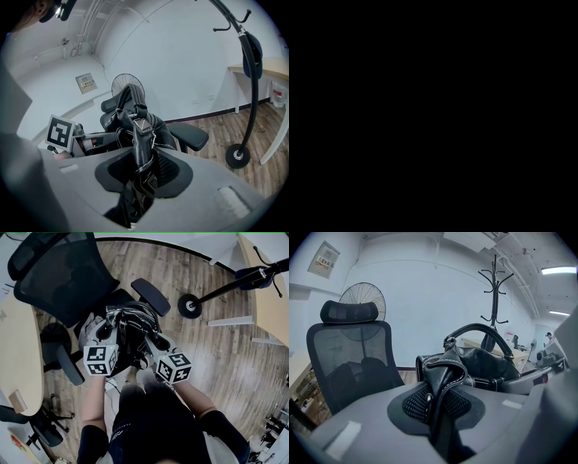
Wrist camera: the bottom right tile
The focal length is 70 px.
Of the white wall at x=423, y=297 and the spot at x=443, y=372, which is a longer way from the camera? -> The white wall at x=423, y=297.
Tell me the distance from the viewpoint to the spot at x=432, y=401. A rough figure will do. -> Roughly 83 millimeters.
Does the camera see the spot at x=436, y=384 at a greater distance than the spot at x=467, y=334? Write 1 for yes and 0 for no. -> 0
What's the depth to the spot at x=416, y=352? A rough figure will do. -> Roughly 1284 millimeters.
is the spot at x=410, y=282 closer than 610 millimeters to the camera
Write 1 for yes and 0 for no. -> 0
So how far away from us is the spot at x=443, y=330 in this picture? A rough figure will do. -> Roughly 1263 millimeters.
Give an estimate of the distance between the spot at x=410, y=282 and the white wall at x=423, y=297. A rough figure will do. -> Roughly 322 millimeters.
Please estimate how far the spot at x=443, y=330 lies from the spot at x=443, y=372. A rough figure will do. -> Roughly 1241 millimeters.
